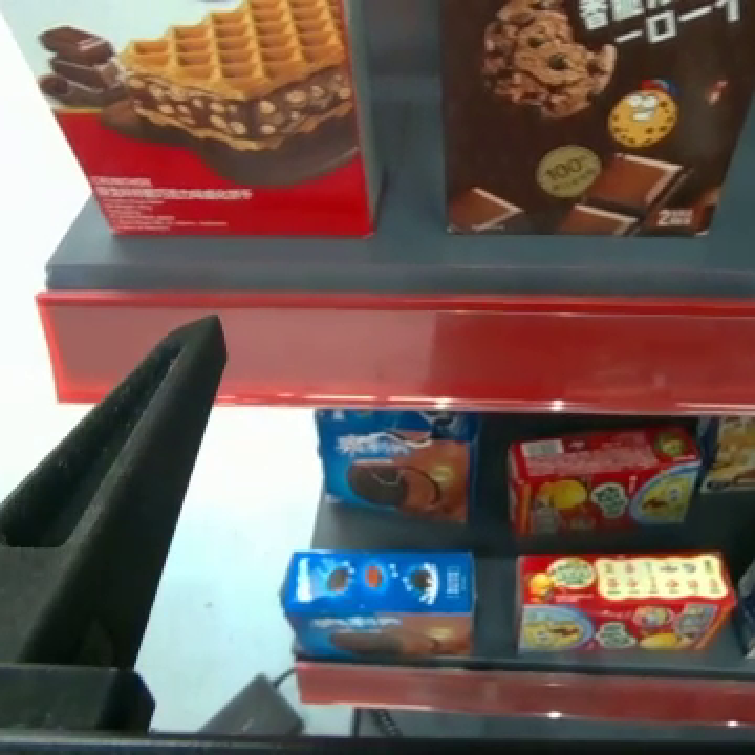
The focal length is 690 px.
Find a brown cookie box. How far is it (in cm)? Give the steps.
Pixel: (605, 105)
Edge pixels: (443, 118), (745, 118)
Size in pixels = 745 − 443 = 302 px
Physical size ≈ 9.1 cm
Distance from the camera = focal length × physical size / size in pixels = 690 × 9.1 / 302 = 20.8 cm
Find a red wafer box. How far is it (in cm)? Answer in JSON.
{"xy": [217, 105], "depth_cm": 20.7}
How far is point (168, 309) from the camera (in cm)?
23.6
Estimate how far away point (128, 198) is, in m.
0.232
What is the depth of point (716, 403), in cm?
23.7
